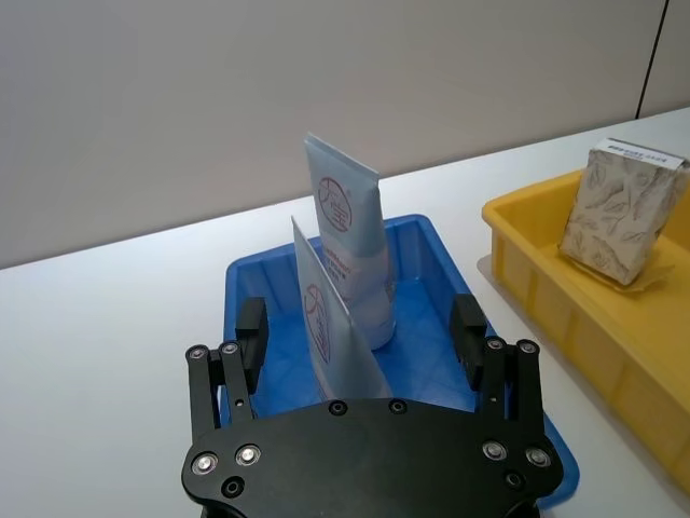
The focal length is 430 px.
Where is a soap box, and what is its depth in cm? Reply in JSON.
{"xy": [633, 183], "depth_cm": 31.7}
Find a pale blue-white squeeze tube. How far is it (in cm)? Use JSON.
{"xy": [343, 183], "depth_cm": 26.6}
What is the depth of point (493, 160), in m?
0.571
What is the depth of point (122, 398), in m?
0.362
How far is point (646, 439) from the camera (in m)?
0.270
